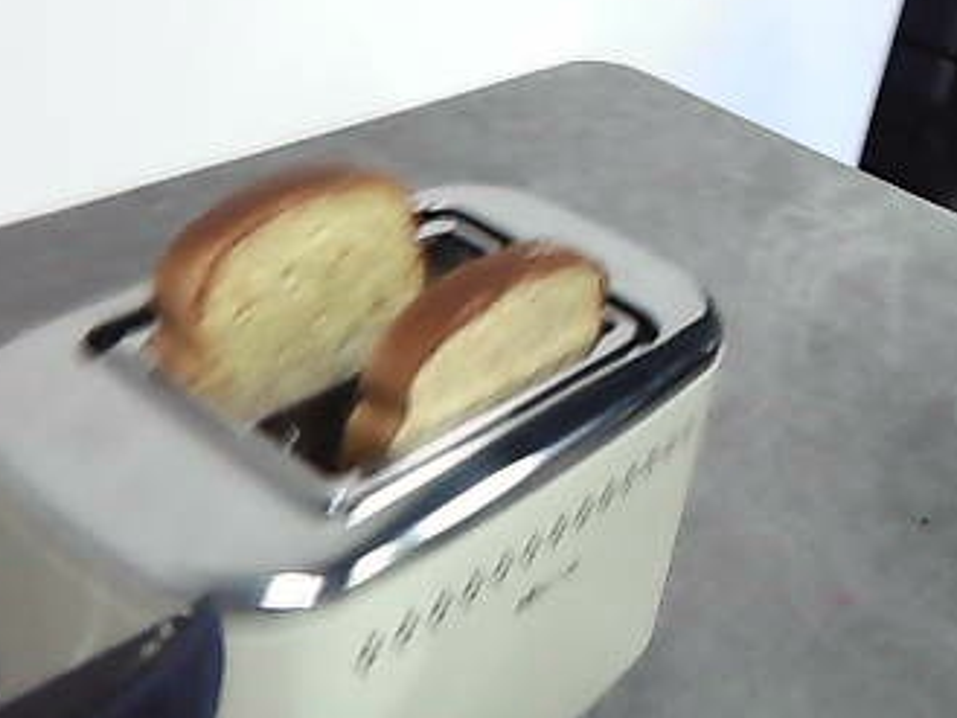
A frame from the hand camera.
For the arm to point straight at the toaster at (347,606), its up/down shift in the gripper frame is 11.6 cm down.
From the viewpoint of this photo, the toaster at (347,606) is 36.4 cm away.
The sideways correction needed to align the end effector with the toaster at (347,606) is 8.9 cm left.
